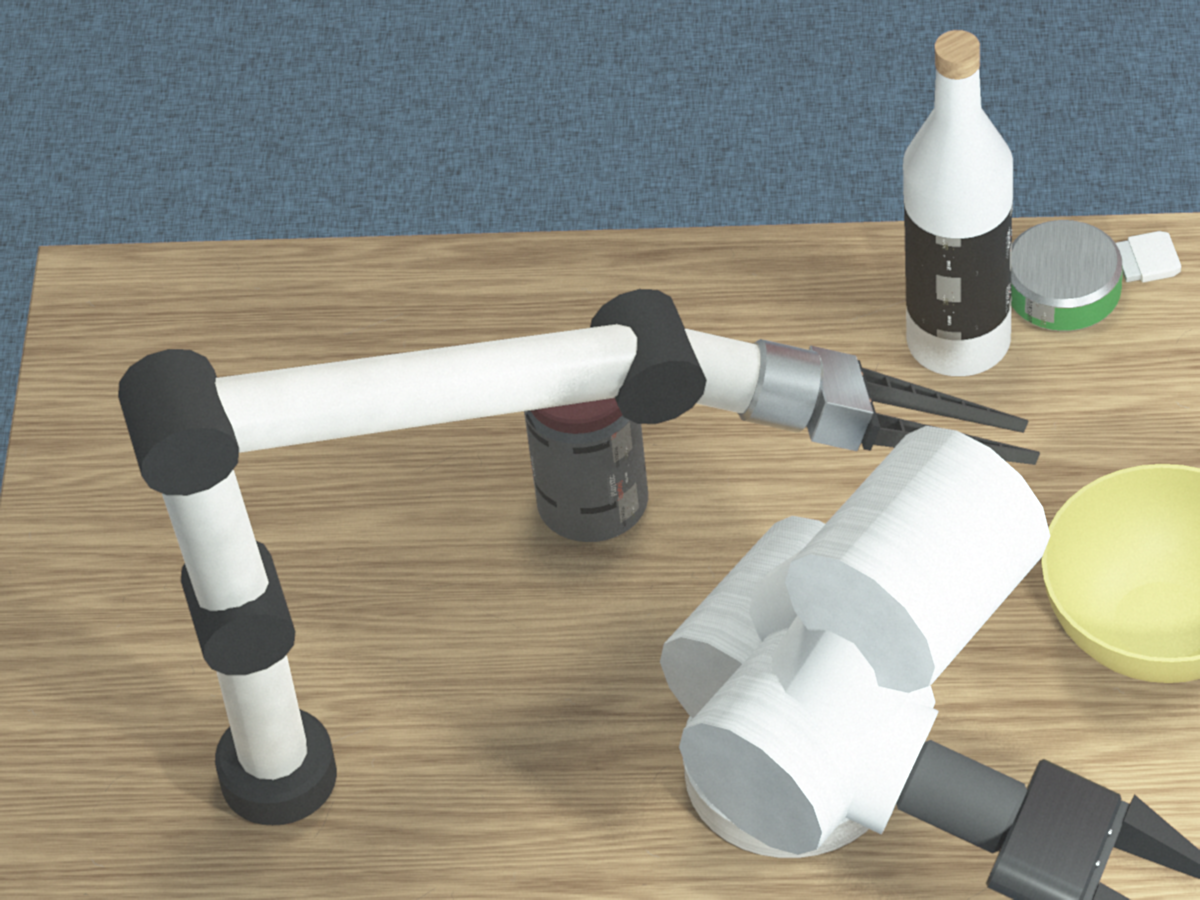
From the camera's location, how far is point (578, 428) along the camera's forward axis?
8.901ft

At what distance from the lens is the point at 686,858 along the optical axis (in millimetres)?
2642

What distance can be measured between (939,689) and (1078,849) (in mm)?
301

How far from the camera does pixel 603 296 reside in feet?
9.705

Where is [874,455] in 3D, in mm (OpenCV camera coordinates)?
(196, 4, 2845)

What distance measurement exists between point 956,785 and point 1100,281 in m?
0.574

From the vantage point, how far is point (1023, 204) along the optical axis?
3.839 meters

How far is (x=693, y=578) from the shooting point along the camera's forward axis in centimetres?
278.7

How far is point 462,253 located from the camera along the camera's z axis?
2.995 meters

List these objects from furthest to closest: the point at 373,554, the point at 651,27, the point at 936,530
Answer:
the point at 651,27, the point at 373,554, the point at 936,530

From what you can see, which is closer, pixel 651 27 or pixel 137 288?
pixel 137 288

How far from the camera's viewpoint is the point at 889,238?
9.755 feet

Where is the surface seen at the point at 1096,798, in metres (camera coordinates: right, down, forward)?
(0.309, 0.217, 2.474)

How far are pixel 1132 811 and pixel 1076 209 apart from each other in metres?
1.432

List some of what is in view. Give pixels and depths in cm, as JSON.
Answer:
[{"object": "plug", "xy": [1149, 257], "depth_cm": 293.1}, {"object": "bottle", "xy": [958, 223], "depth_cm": 275.7}]

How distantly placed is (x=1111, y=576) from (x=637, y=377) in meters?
0.401

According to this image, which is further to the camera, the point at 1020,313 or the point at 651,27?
the point at 651,27

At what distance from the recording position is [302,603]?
9.182ft
